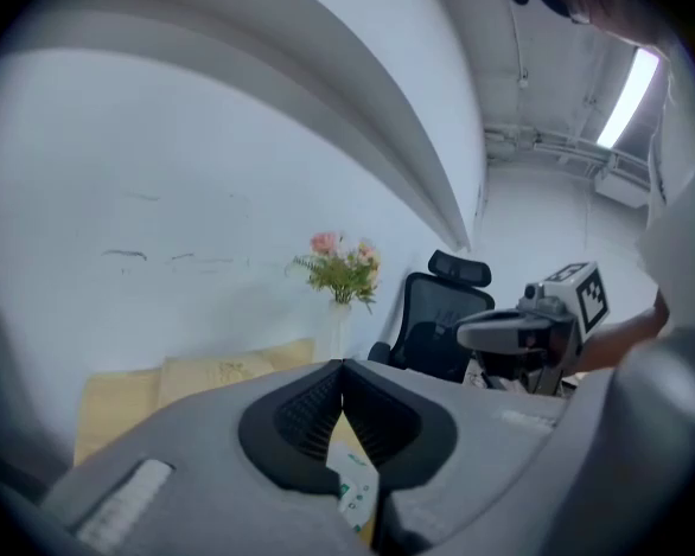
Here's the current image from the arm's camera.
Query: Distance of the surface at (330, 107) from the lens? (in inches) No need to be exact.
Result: around 14in
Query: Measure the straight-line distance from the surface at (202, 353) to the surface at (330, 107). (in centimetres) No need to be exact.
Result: around 70cm
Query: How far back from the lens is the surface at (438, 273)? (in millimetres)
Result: around 935mm
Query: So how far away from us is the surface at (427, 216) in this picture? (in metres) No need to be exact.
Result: around 1.06m
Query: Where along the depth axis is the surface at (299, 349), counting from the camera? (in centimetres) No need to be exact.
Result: around 50cm
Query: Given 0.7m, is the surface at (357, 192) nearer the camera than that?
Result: yes
